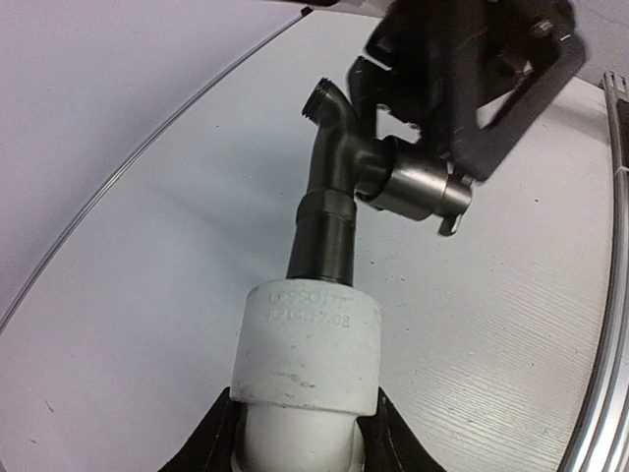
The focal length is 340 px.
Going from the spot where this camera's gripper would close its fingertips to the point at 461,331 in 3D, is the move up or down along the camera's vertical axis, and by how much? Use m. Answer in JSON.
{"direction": "down", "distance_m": 0.048}

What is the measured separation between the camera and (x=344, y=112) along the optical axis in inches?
5.06

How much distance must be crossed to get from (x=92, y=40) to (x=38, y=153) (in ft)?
0.645

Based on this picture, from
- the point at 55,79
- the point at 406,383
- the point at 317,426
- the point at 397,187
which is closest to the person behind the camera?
the point at 317,426

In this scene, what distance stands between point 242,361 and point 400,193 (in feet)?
0.270

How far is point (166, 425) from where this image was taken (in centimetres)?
28.4

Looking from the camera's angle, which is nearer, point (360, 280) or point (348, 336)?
point (348, 336)

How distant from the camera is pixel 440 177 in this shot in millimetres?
120

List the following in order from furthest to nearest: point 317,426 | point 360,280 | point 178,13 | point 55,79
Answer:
point 178,13, point 55,79, point 360,280, point 317,426

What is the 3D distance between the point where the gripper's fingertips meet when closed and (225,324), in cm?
26.1

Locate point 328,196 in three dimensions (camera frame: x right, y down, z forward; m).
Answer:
(0.007, -0.010, 0.104)

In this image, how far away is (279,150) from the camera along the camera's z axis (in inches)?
18.03

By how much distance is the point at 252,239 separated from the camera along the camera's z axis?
38.8 cm

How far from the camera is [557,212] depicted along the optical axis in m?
0.337

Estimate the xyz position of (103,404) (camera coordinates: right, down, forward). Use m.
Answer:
(-0.232, 0.201, 0.300)

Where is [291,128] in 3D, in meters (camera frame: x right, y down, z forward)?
(-0.022, -0.150, 0.480)

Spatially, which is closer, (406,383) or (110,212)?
(406,383)

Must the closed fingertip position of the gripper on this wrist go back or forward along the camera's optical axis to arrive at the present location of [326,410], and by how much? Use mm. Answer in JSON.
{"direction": "back", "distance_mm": 30}

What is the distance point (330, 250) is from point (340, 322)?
2.6 centimetres

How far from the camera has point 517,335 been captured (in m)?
0.278

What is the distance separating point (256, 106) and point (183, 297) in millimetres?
332

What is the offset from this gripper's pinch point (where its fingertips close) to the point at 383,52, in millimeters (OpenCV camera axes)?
(41, -145, 63)

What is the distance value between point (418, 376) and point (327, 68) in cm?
51.3

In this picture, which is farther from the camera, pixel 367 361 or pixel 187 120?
pixel 187 120

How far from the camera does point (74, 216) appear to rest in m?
0.488

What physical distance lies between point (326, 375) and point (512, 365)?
29.6cm

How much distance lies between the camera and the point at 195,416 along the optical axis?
0.941 feet
